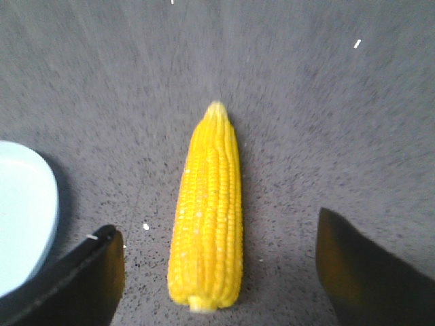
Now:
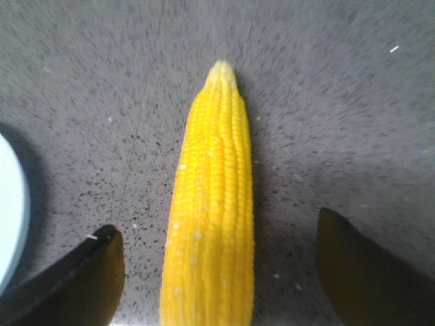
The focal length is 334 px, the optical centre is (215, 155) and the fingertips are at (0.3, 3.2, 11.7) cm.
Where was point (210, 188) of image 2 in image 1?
[208, 183]
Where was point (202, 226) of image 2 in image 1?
[203, 208]
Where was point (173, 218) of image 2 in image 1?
[180, 207]
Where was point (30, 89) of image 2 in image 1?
[62, 126]
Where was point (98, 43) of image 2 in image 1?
[119, 93]
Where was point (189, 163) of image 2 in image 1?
[192, 167]
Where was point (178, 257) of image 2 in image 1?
[184, 232]
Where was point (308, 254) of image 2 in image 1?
[285, 243]
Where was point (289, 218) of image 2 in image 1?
[270, 216]
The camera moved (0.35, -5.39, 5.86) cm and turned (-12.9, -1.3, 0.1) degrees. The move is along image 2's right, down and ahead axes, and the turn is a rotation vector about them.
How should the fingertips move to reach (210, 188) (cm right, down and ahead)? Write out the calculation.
Match in image 1: (208, 183)
Lens distortion: small
Without the rotation = (208, 183) rotated by (12.9, 1.3, -0.1) degrees = (216, 107)
Shift in y = 107 − 188 = -81 px
Pixels from centre = 107 − 155 = -48 px
Depth = (focal length × move down − pixels from centre × move ahead) / shift = (334 × (-5.39) − (-48) × 5.86) / (-81) = (-1800.26 − (-281.28)) / (-81) = -1518.98 / (-81) = 18.8 cm
Right of the camera = (x − centre x) × depth / focal length = (210 − 215) × 18.8 / 334 = -0.3 cm
Down from the camera = (y − centre y) × depth / focal length = (188 − 155) × 18.8 / 334 = 1.9 cm
From the fingertips = (right, down, depth) − fingertips = (-0.3, 1.9, 18.8) − (0.3, 3.2, 11.7) = (-0.6, -1.3, 7.1) cm
Is that point where the fingertips would close? no
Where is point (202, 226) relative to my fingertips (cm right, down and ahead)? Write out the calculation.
Match in image 1: (203, 208)
Lens distortion: small
Without the rotation = (203, 208) rotated by (12.9, 1.3, -0.1) degrees = (211, 132)
Shift in y = 132 − 226 = -94 px
Pixels from centre = 132 − 155 = -23 px
Depth = (focal length × move down − pixels from centre × move ahead) / shift = (334 × (-5.39) − (-23) × 5.86) / (-94) = (-1800.26 − (-134.78)) / (-94) = -1665.48 / (-94) = 17.7 cm
Right of the camera = (x − centre x) × depth / focal length = (202 − 215) × 17.7 / 334 = -0.7 cm
Down from the camera = (y − centre y) × depth / focal length = (226 − 155) × 17.7 / 334 = 3.8 cm
From the fingertips = (right, down, depth) − fingertips = (-0.7, 3.8, 17.7) − (0.3, 3.2, 11.7) = (-1.0, 0.6, 6.0) cm
Is that point where the fingertips would close? no
